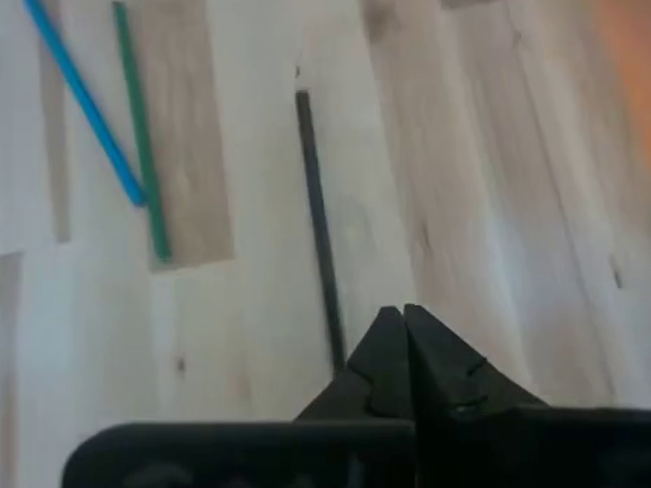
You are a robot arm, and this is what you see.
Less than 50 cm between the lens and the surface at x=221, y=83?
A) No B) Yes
B) Yes

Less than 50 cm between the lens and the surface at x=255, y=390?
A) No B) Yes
B) Yes

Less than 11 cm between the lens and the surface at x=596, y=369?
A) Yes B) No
B) No

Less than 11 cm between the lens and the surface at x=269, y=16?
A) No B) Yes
A) No

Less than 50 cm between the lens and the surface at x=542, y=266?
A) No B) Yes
B) Yes

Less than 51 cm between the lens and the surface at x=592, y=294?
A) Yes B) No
A) Yes

